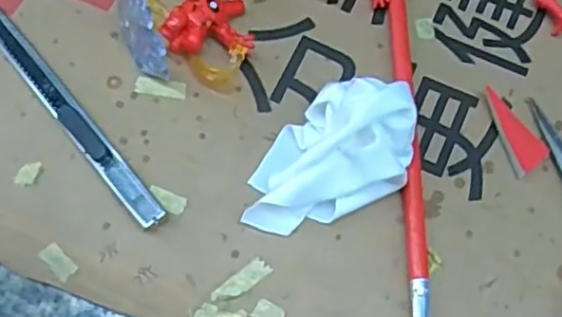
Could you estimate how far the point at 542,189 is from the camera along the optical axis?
278mm

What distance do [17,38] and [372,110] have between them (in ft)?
0.513

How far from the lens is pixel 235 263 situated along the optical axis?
0.863 feet

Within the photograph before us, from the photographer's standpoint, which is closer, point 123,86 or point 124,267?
point 124,267

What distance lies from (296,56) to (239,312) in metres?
0.113

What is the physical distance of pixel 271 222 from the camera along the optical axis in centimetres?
26.3

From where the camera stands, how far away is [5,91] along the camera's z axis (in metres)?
0.285

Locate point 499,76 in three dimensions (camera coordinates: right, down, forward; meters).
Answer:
(0.095, -0.036, 0.299)

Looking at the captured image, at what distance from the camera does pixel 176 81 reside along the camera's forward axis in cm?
29.1

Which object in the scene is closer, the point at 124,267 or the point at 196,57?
the point at 124,267

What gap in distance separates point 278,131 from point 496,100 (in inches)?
3.73

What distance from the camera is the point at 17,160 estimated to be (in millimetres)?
274

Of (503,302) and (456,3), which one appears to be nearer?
(503,302)

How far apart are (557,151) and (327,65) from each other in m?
0.103

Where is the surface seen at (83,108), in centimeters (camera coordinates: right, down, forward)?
(-8.1, -2.0, 28.2)

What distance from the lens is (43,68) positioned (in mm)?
288

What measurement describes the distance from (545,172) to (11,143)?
21.7cm

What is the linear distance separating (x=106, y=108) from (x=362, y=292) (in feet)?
0.419

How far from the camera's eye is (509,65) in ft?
0.991

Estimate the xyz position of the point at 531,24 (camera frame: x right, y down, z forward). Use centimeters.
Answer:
(11.3, -6.1, 31.0)

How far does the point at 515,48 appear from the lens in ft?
1.001
